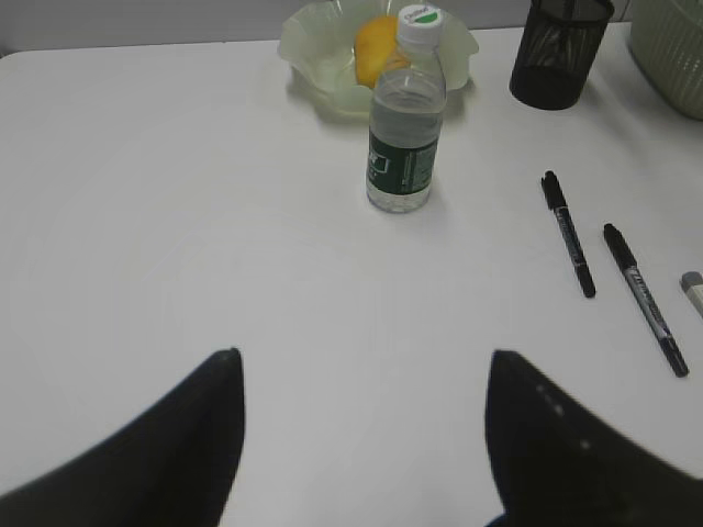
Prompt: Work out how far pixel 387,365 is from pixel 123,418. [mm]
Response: 181 mm

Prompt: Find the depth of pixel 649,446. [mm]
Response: 357 mm

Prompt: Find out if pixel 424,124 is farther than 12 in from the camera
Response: yes

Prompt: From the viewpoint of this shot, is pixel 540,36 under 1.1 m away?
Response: yes

